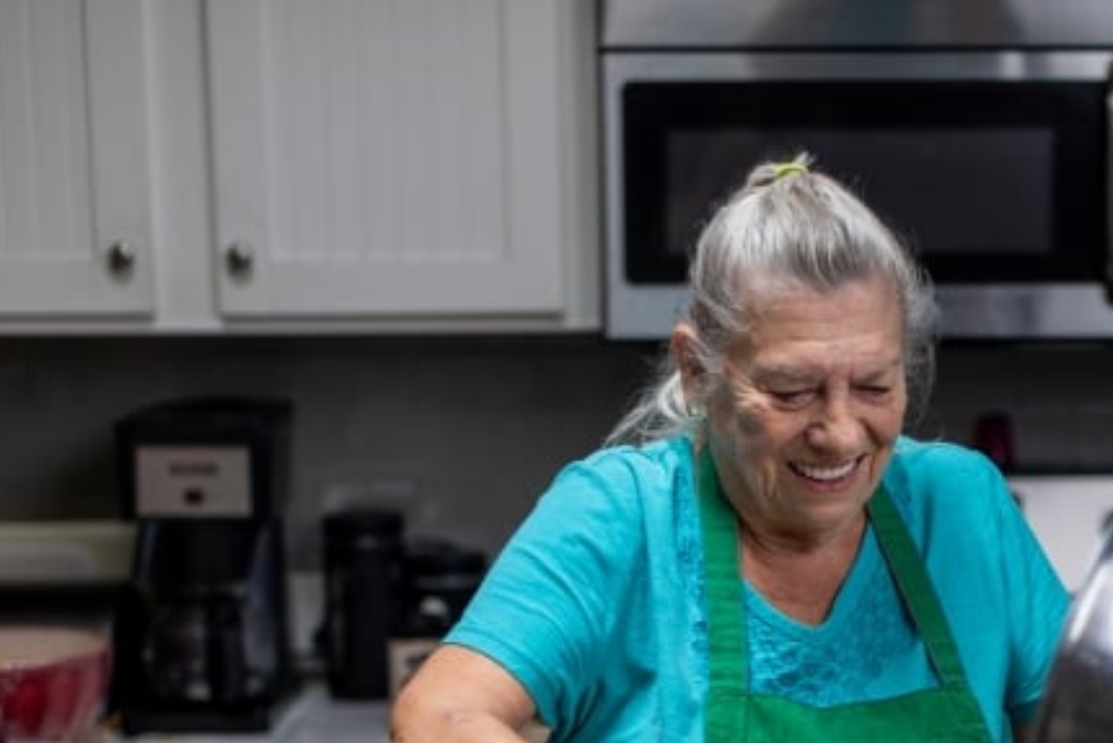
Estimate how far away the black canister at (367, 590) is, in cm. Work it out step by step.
Endpoints: (364, 506), (360, 700)
Real size ≈ 26.2 cm
Size in pixels = √((364 − 360)² + (700 − 506)²) = 194 px
Focal length ≈ 2350 px
Distance from the camera = focal length × real size ÷ size in pixels = 2350 × 26.2 ÷ 194 = 317.4 cm
